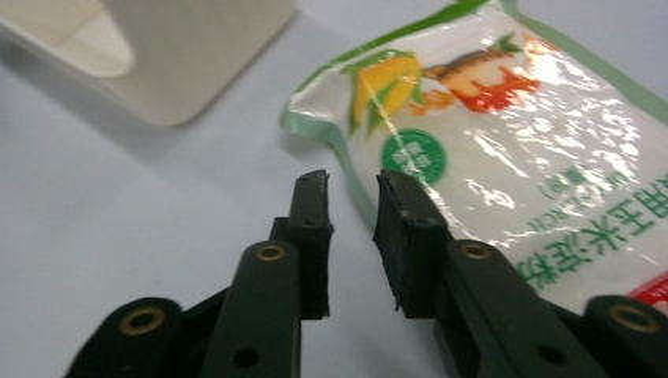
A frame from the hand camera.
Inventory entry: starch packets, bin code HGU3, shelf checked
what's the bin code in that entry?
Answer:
The bin code is HGU3.
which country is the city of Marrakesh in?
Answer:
Marrakesh is in Morocco.
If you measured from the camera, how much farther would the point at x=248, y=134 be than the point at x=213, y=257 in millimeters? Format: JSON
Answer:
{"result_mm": 35}
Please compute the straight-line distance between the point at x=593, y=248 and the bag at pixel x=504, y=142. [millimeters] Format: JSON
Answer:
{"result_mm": 46}
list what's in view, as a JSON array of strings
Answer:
["black gripper jaws", "green and white food packet", "off-white object with rounded edges", "white surface"]
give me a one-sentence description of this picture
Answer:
A black two-jaw gripper points at a white surface, with a shiny green and white food packet on the right and part of an off-white object at the upper left.
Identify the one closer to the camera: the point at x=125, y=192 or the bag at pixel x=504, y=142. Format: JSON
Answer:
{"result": "bag at pixel x=504, y=142"}
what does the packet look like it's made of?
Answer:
Glossy plastic film
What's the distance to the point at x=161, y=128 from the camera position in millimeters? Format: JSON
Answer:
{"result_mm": 206}
